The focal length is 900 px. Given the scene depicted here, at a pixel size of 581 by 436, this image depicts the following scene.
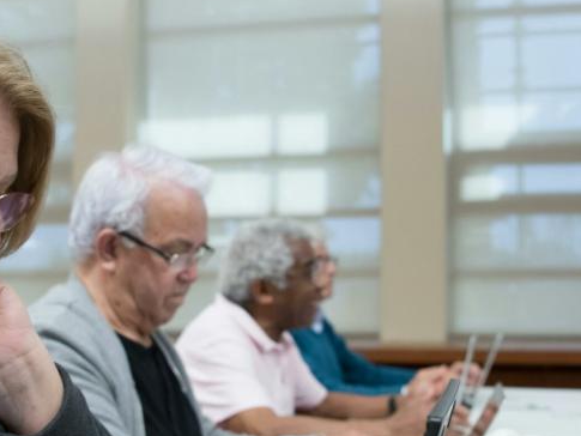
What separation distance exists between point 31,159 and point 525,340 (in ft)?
15.5

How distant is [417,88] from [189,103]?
154 centimetres

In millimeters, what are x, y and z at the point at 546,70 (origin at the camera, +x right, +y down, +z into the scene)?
(1559, -891, 5632)

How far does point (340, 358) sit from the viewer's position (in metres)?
4.22

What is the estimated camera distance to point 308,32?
5.93 m

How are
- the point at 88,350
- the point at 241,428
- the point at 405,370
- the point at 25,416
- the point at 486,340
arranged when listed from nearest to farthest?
the point at 25,416, the point at 88,350, the point at 241,428, the point at 405,370, the point at 486,340

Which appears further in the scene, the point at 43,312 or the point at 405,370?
the point at 405,370

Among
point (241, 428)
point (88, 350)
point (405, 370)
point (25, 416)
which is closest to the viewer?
point (25, 416)

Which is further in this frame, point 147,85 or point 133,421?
point 147,85

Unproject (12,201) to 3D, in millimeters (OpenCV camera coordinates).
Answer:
(-351, -19, 1132)

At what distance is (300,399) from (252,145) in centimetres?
292

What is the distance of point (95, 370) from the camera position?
1564 millimetres

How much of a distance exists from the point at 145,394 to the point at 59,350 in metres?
0.34

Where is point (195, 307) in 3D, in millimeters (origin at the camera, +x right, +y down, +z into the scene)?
(-639, 604, 6019)

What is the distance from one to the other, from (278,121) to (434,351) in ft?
6.15

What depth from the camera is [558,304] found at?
5.52 m

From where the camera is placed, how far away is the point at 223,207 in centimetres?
594

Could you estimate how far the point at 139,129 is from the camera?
6086 mm

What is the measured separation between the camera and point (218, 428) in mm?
2458

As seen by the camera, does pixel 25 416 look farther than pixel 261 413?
No

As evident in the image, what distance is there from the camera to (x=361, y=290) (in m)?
5.71

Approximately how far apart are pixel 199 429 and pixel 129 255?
430 millimetres

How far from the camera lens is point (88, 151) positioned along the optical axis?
5.81 metres
